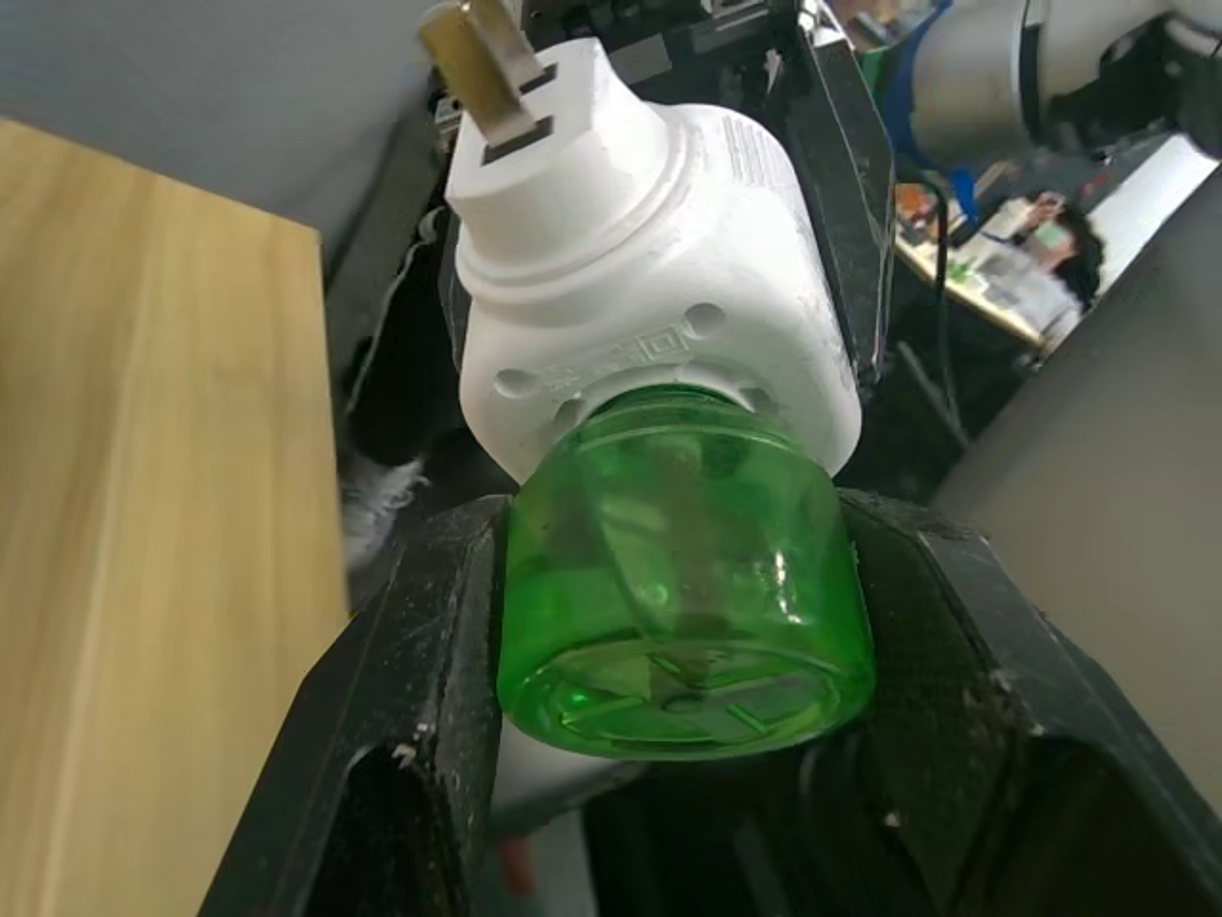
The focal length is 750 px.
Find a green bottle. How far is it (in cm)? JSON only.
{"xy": [678, 581], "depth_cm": 7.3}
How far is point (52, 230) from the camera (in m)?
0.399
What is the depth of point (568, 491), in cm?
8.1
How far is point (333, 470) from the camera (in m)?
0.395
